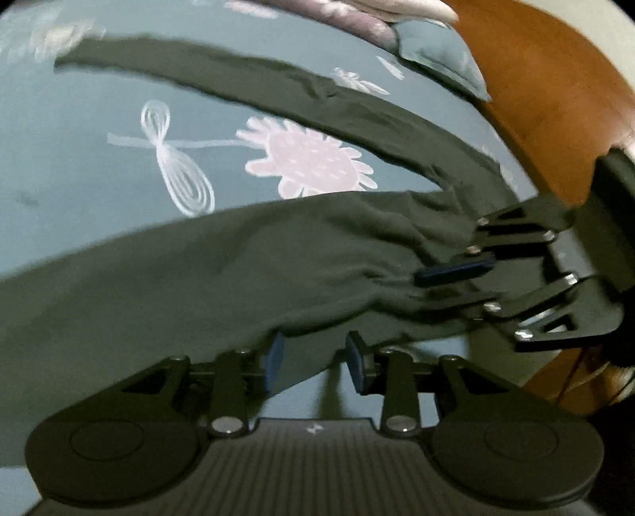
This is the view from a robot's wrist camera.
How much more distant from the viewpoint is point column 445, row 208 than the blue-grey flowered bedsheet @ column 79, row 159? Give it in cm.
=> 17.1 cm.
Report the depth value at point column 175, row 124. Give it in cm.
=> 21.9 cm.
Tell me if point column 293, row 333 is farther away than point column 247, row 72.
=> No.
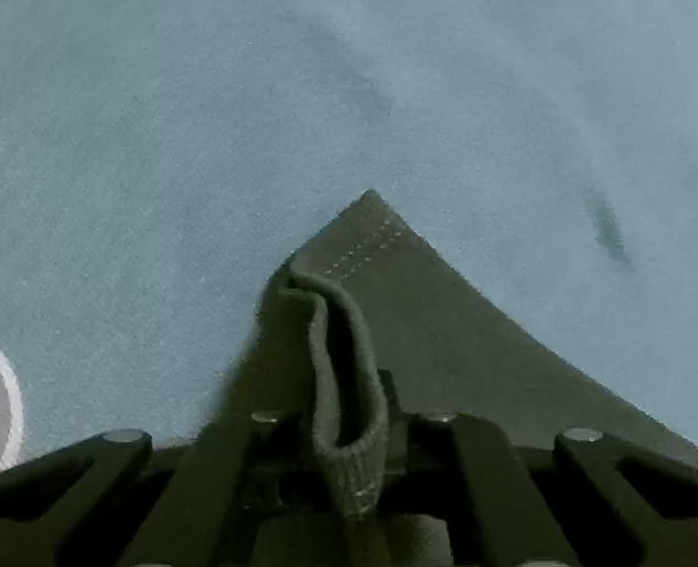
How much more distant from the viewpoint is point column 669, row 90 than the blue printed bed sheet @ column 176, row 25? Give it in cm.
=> 9.0 cm.
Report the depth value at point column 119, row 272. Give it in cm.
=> 14.8 cm.
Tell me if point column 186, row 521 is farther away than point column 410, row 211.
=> No.
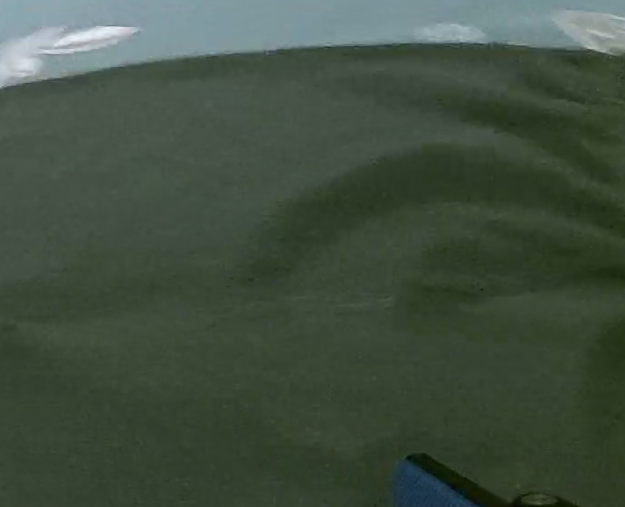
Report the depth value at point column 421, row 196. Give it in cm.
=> 22.6 cm.
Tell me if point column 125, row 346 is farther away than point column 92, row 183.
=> No.
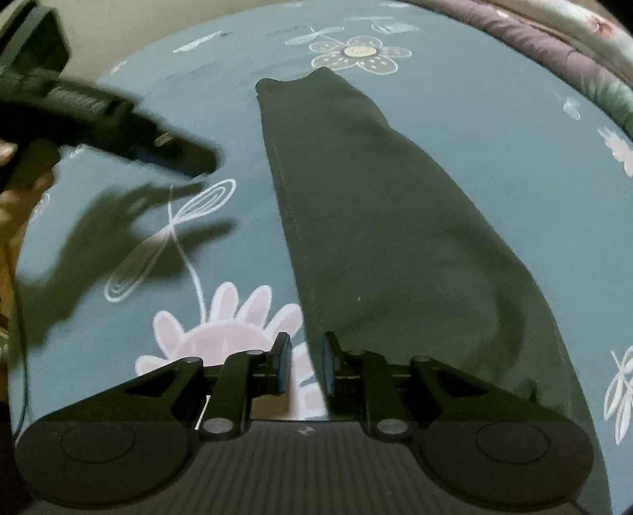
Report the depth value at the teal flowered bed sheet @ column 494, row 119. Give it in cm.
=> 26.5 cm.
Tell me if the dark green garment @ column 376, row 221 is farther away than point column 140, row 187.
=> No.
